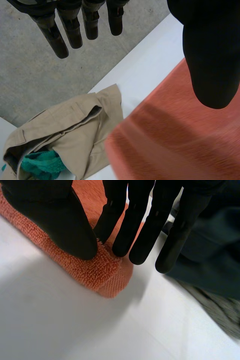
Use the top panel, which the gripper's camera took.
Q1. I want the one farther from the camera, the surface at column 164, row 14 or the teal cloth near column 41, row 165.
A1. surface at column 164, row 14

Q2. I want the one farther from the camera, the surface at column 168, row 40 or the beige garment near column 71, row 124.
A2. surface at column 168, row 40

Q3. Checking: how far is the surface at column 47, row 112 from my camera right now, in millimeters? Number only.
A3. 349

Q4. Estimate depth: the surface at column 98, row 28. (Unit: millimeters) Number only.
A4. 629

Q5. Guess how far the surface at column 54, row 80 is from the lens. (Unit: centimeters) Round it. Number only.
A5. 61

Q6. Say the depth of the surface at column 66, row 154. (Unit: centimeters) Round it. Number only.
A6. 27

